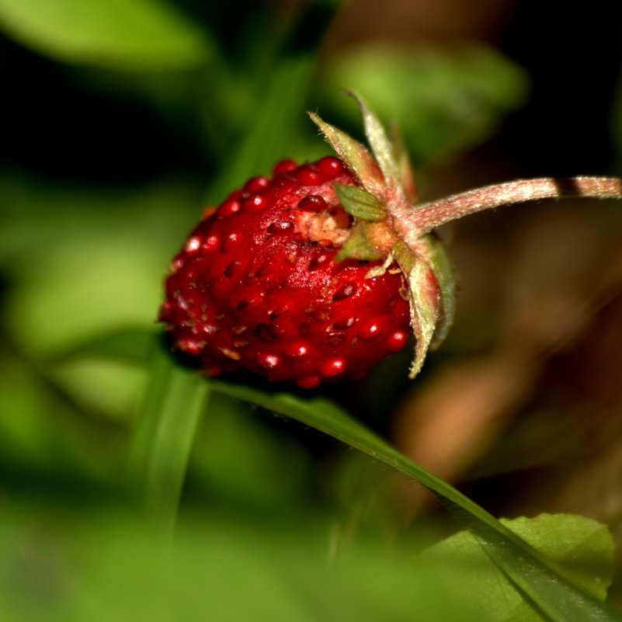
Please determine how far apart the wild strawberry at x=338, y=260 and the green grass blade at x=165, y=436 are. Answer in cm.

1.5 centimetres

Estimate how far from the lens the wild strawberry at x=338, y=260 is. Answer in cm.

6.0 centimetres

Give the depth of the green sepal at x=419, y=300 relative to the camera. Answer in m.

0.061 metres

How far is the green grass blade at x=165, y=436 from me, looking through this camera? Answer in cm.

6.5 centimetres

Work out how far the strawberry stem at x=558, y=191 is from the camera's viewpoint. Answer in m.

0.063 metres

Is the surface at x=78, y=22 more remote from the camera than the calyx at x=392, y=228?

yes

